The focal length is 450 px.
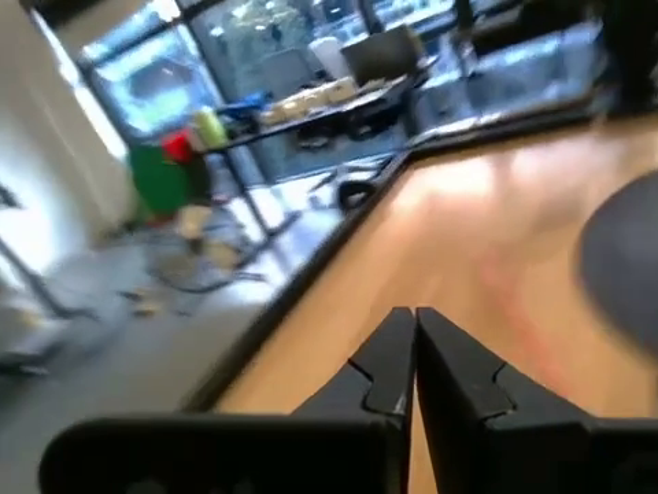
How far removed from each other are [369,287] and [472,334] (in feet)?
0.506

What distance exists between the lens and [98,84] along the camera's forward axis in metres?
4.540

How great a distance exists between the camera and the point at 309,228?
3256mm

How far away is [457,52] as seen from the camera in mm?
1023

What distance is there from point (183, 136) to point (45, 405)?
1625 millimetres

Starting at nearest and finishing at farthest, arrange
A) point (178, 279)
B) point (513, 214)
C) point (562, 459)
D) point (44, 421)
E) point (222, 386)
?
point (562, 459), point (222, 386), point (513, 214), point (44, 421), point (178, 279)

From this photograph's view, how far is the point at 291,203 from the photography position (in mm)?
3916

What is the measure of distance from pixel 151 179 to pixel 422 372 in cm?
436.4

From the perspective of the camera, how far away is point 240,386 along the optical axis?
426 millimetres

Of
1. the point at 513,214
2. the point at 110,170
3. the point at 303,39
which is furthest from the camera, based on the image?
the point at 110,170

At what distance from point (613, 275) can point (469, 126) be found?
522mm

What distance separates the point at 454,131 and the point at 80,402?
234.5 centimetres

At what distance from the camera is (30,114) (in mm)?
4264

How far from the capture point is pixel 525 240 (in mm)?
437

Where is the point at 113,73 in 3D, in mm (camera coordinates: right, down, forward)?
(-2042, -1653, 4449)

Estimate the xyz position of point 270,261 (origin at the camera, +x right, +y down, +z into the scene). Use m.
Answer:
(-0.374, 0.096, 2.979)

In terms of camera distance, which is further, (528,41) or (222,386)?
(528,41)

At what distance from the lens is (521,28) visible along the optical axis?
885mm

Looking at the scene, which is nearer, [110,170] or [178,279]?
[178,279]

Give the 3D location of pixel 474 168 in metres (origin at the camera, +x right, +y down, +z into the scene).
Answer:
(0.227, -0.122, 0.670)

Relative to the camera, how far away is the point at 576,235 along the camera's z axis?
41.0cm

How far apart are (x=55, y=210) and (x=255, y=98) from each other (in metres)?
2.520
